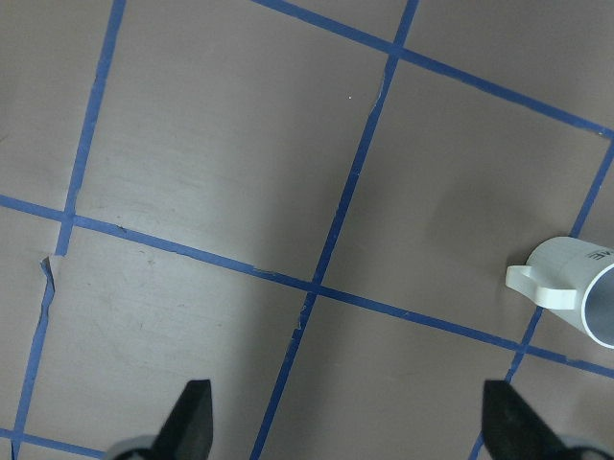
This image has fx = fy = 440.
Tell me if the cup at column 566, row 277 is further right than the fingers. Answer yes or no. -> Yes
Robot, how far forward along the approach axis is the cup at column 566, row 277 from your fingertips in cm? A rough figure will do. Digits only. -> 24
